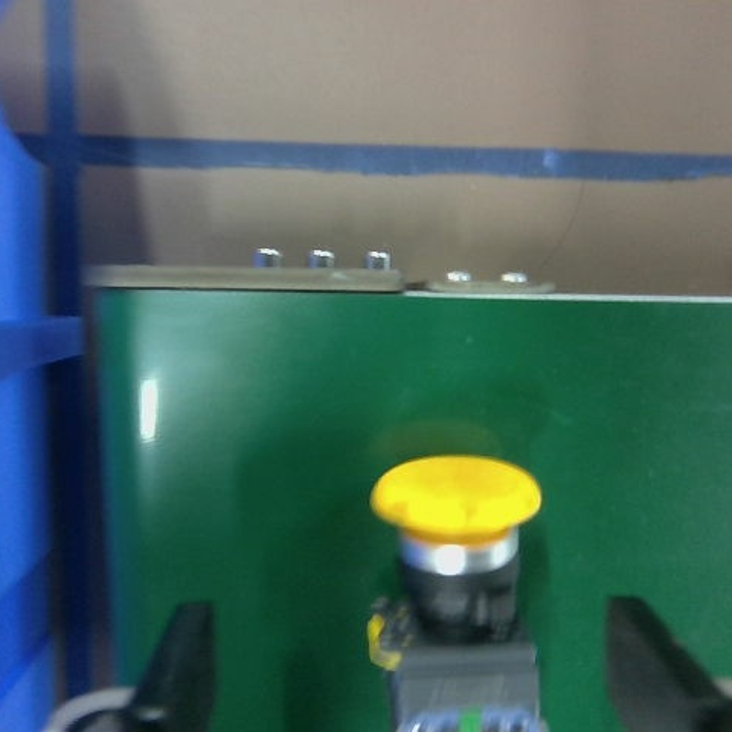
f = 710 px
how far left right up down to get on the yellow button
Measure in meters. Just the number. Positive means right and down.
Answer: (+0.010, -0.026)
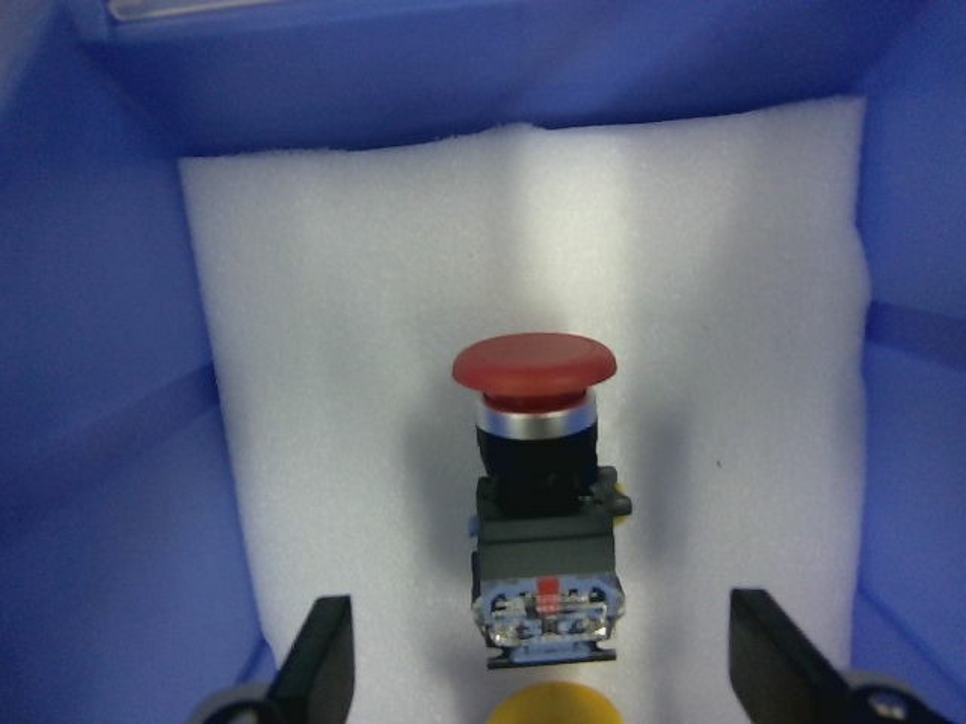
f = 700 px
how far left right up down to get on the red button seen at (541,370)
Measure in meters. Just the number. Use signs: + is right and down.
Answer: (+0.001, -0.055)
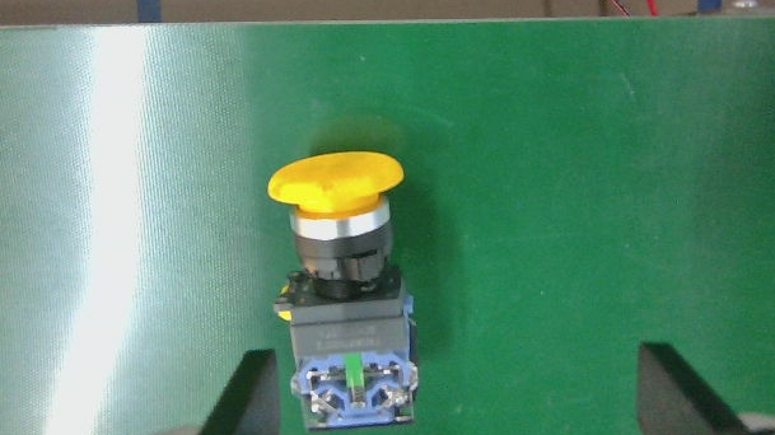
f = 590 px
how far left right up down to get on the yellow button seen at (332,186)
Measure in meters. Just the number. Positive means right and down.
Answer: (-0.033, -0.045)
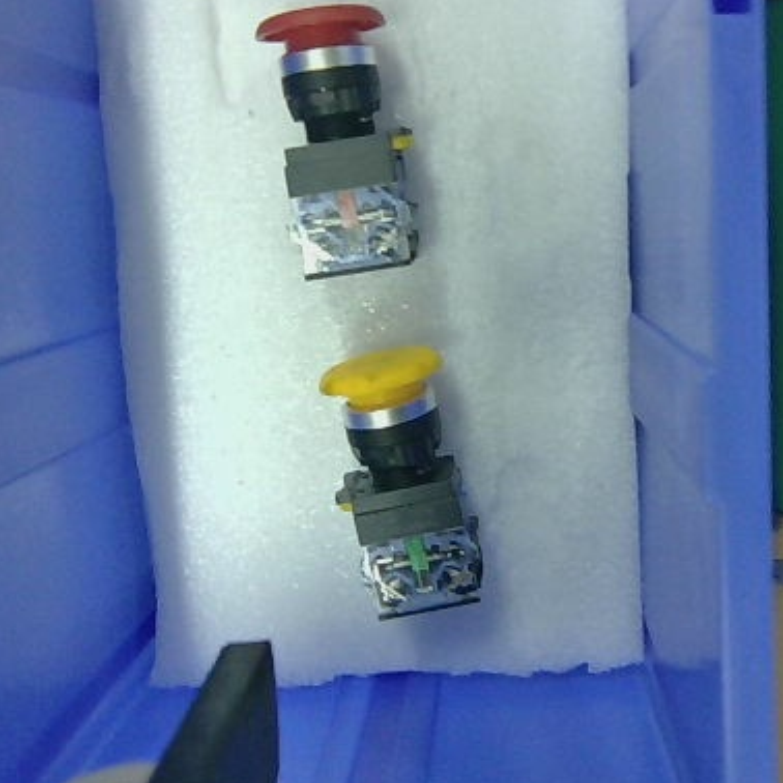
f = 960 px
how far left right up down to get on the yellow button seen at (382,380)
Measure in meters. Just the number. Positive means right and down.
Answer: (-0.045, -0.023)
